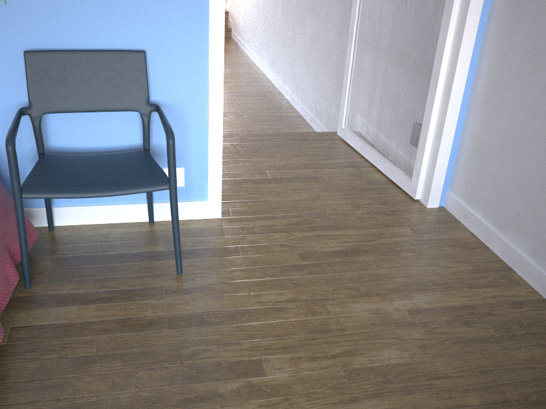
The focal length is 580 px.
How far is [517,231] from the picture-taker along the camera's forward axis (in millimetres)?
2117

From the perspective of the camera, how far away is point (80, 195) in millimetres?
1762

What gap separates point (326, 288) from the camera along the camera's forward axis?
194 cm

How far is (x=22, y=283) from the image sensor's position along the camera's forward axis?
1.86 meters

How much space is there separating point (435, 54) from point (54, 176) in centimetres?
159

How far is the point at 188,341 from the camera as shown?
1638mm

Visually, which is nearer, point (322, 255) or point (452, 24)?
point (322, 255)

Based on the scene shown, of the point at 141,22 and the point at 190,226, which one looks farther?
the point at 190,226

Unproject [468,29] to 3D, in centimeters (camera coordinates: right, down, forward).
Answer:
(75, -67, 226)

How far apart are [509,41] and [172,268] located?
1.46 meters

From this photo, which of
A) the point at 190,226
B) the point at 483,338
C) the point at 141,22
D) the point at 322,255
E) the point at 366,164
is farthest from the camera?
the point at 366,164

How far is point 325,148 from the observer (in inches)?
126

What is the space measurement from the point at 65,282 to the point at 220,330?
1.87ft

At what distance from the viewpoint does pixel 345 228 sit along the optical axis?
2.35 meters

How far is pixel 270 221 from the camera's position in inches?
93.1

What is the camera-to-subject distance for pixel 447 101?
239 cm

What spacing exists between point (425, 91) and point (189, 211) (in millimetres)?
1133

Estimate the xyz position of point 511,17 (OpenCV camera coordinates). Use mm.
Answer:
(854, -670, 2130)

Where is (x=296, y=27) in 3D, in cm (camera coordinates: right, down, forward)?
(19, -145, 483)

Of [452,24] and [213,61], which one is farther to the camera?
[452,24]

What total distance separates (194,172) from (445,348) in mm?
1145

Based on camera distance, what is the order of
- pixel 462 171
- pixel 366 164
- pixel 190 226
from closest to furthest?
pixel 190 226 → pixel 462 171 → pixel 366 164

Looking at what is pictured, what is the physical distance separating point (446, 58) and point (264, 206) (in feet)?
3.12
